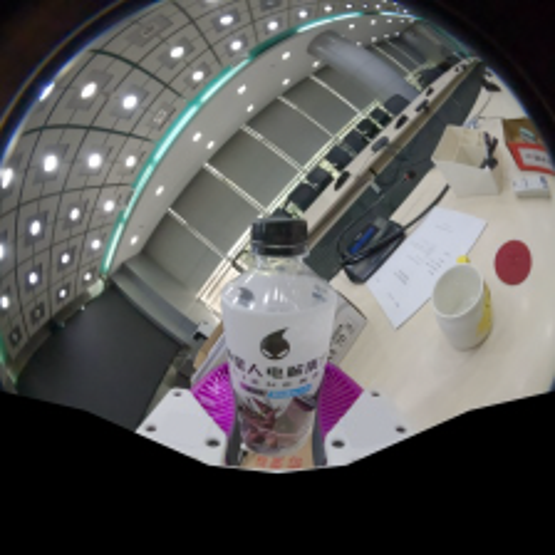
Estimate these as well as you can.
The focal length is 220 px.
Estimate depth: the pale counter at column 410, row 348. Roughly 29.2 centimetres.
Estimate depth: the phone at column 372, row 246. Roughly 53.6 centimetres.
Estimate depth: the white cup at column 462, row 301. Roughly 22.4 centimetres.
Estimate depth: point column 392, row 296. Roughly 41.0 centimetres.
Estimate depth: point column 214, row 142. Roughly 392.4 centimetres.
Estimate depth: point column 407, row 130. Roughly 127.3 centimetres.
